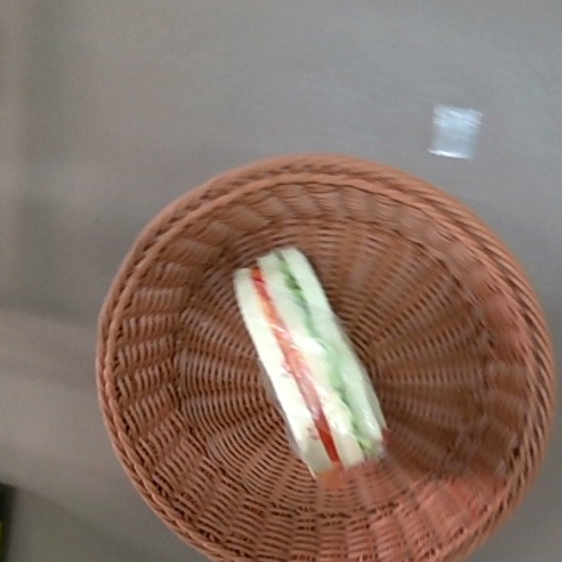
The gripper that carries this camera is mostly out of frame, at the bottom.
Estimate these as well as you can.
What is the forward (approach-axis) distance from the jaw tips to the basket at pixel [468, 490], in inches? Something like 9.8 inches.
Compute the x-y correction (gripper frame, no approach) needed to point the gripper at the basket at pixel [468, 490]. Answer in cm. The gripper should go 9.8 centimeters right and 8.4 centimeters down.
